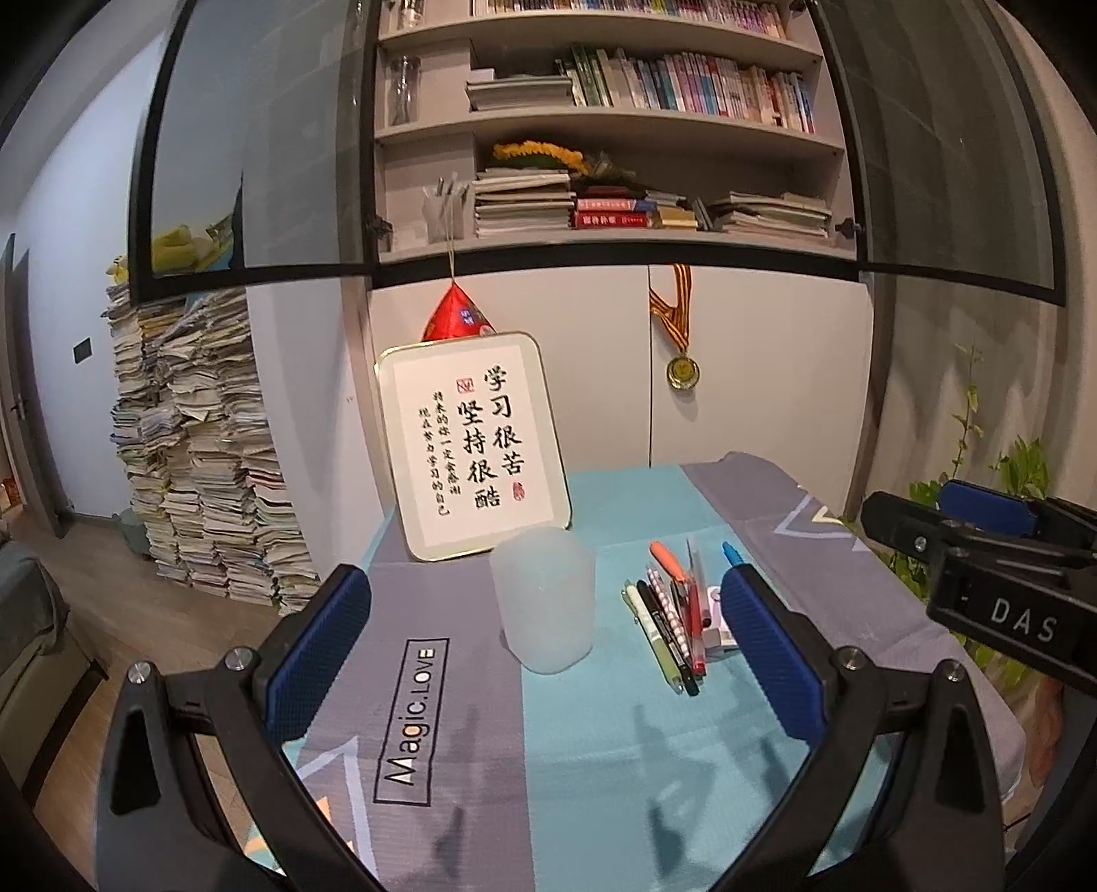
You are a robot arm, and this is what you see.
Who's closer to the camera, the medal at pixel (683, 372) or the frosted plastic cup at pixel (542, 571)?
frosted plastic cup
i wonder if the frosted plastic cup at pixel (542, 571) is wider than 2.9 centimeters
yes
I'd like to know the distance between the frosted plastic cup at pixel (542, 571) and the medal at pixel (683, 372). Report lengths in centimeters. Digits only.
54.8
